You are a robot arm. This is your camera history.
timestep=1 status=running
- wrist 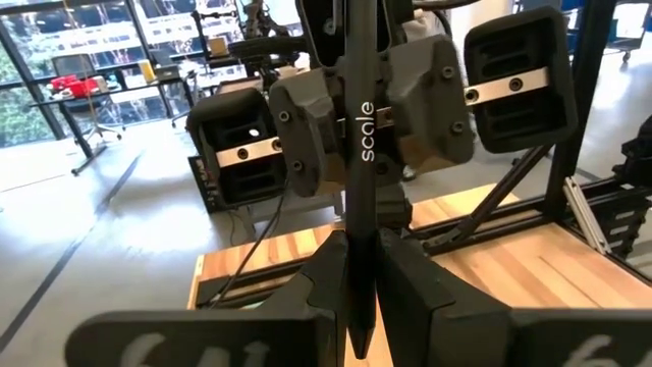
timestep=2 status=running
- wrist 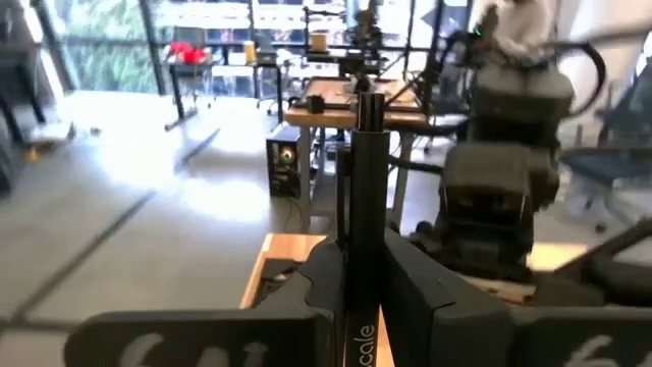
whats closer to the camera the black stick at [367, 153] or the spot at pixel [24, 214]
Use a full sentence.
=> Out of the black stick at [367, 153] and the spot at pixel [24, 214], closest to the camera is the black stick at [367, 153].
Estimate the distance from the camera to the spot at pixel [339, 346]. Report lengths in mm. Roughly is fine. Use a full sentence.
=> The range from the camera to the spot at pixel [339, 346] is 75 millimetres.
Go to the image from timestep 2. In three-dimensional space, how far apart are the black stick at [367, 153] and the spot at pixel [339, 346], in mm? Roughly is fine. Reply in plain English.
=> Straight-line distance, the black stick at [367, 153] to the spot at pixel [339, 346]: 46 millimetres.
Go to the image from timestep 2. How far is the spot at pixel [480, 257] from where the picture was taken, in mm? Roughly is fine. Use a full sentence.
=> The camera is separated from the spot at pixel [480, 257] by 205 millimetres.
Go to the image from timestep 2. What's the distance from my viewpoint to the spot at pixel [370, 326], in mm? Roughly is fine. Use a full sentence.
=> The distance between the camera and the spot at pixel [370, 326] comes out to 92 millimetres.
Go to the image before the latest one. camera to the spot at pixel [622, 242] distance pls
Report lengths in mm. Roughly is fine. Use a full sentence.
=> In camera coordinates, the spot at pixel [622, 242] has a depth of 737 millimetres.
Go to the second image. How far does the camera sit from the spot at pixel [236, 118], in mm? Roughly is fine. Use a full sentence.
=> The distance between the lens and the spot at pixel [236, 118] is 3755 millimetres.
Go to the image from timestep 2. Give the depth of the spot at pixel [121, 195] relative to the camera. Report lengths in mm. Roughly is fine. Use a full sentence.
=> Looking through the camera, the spot at pixel [121, 195] is about 2342 millimetres away.
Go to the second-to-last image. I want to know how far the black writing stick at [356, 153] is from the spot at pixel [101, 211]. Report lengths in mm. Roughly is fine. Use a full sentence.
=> As the crow flies, the black writing stick at [356, 153] to the spot at pixel [101, 211] is 2921 millimetres.
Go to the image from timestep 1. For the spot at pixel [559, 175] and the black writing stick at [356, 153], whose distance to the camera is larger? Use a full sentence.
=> From the camera's viewpoint, the farther of the spot at pixel [559, 175] and the black writing stick at [356, 153] is the spot at pixel [559, 175].
